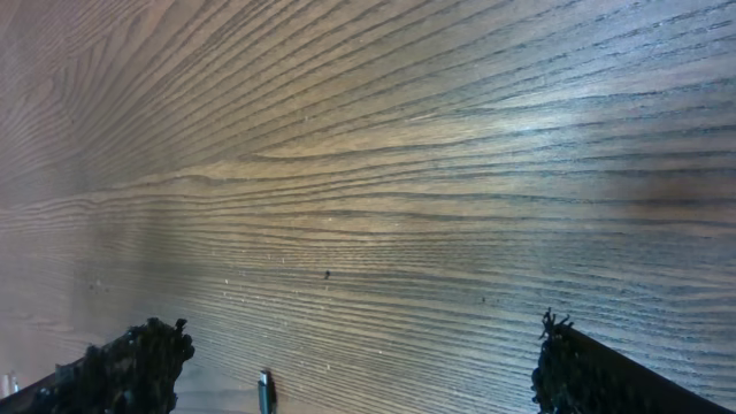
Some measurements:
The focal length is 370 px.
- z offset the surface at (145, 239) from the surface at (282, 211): 99mm.
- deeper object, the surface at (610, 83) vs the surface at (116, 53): The surface at (116, 53).
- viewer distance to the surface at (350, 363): 214mm.
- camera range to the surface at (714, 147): 115mm.
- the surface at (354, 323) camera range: 207mm.
